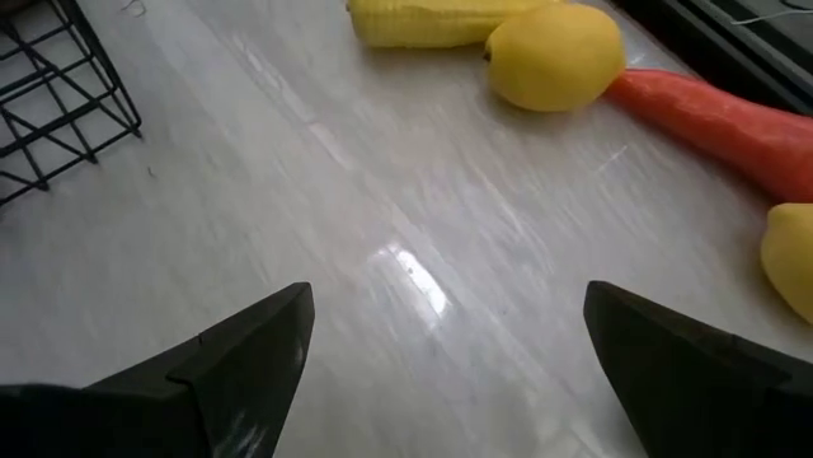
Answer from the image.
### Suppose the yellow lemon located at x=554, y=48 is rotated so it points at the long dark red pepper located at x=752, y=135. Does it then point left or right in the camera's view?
Right.

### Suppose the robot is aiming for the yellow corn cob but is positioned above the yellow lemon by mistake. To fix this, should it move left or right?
Left.

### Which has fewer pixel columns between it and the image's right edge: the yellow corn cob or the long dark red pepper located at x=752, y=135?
The long dark red pepper.

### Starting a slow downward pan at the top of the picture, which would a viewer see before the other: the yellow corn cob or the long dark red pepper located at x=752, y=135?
The yellow corn cob.

